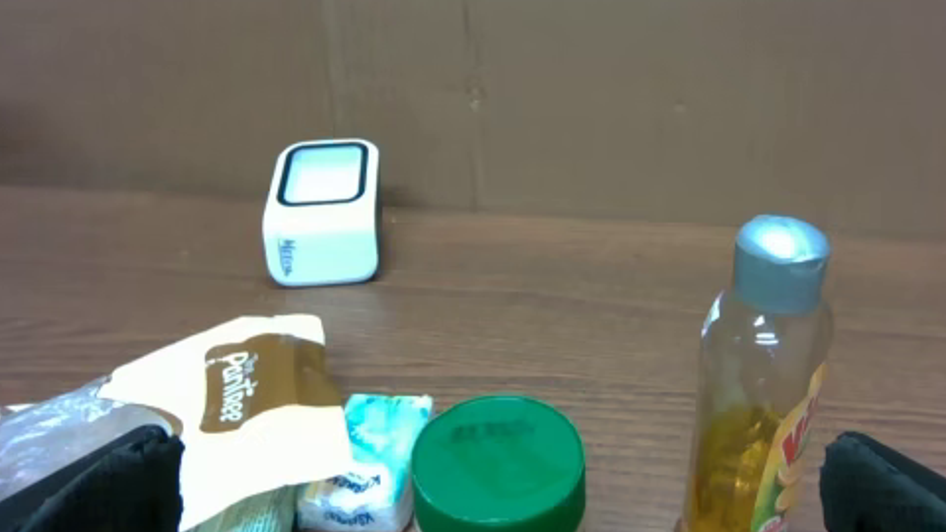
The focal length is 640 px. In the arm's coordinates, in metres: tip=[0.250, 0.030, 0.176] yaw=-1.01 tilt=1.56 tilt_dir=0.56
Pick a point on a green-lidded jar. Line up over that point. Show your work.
Green-lidded jar: at (497, 450)
Going straight down, the gripper lands: below the picture
Error right in the picture: about -0.010 m
Error up in the picture: about 0.107 m
Picture right, in the arm's axes = (cos(yaw), sin(yaw)) = (cos(-1.01), sin(-1.01)) = (0.532, -0.847)
Picture up, in the arm's axes = (-sin(yaw), cos(yaw)) = (0.847, 0.532)
Move = error right * picture right + error up * picture up = -0.010 * (0.532, -0.847) + 0.107 * (0.847, 0.532) = (0.085, 0.065) m
New position = tip + move = (0.250, 0.030) + (0.085, 0.065) = (0.335, 0.095) m
Length of the move = sqrt(0.085^2 + 0.065^2) = 0.107 m
Lined up before the move (within 0.02 m)? 0.107 >= 0.02, so no
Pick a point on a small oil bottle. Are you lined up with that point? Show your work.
Small oil bottle: at (769, 320)
Going straight down, the gripper lands: below the picture
Error right in the picture: about 0.086 m
Error up in the picture: about 0.116 m
Picture right, in the arm's axes = (cos(yaw), sin(yaw)) = (cos(-1.01), sin(-1.01)) = (0.532, -0.847)
Picture up, in the arm's axes = (-sin(yaw), cos(yaw)) = (0.847, 0.532)
Move = error right * picture right + error up * picture up = 0.086 * (0.532, -0.847) + 0.116 * (0.847, 0.532) = (0.144, -0.011) m
New position = tip + move = (0.250, 0.030) + (0.144, -0.011) = (0.394, 0.019) m
Length of the move = sqrt(0.144^2 + (-0.011)^2) = 0.144 m
Lined up (within 0.02 m)? 0.144 >= 0.02, so no
